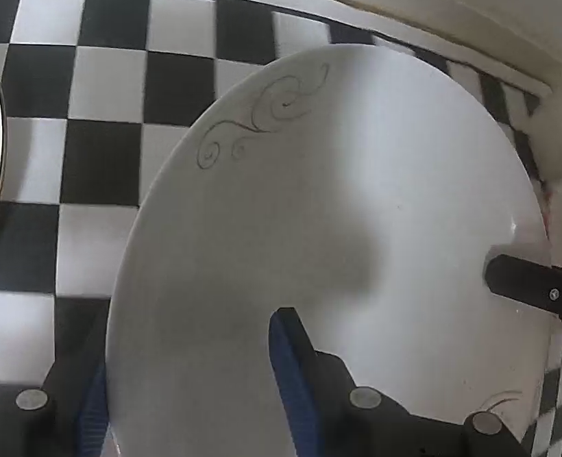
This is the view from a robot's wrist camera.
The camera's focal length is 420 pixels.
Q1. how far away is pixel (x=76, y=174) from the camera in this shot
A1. approximately 8 inches

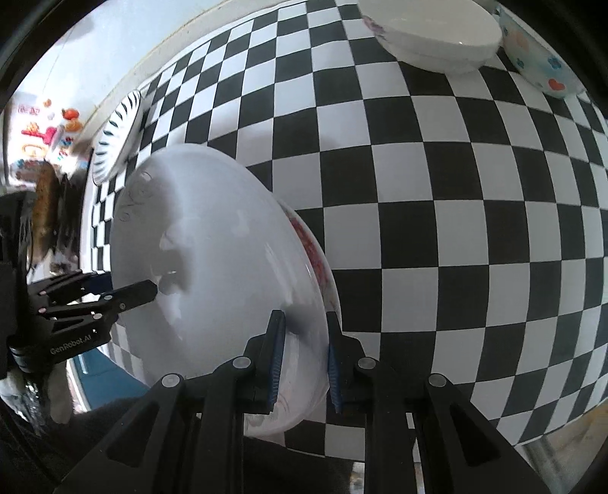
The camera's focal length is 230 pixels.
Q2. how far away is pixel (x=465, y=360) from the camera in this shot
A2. approximately 5 inches

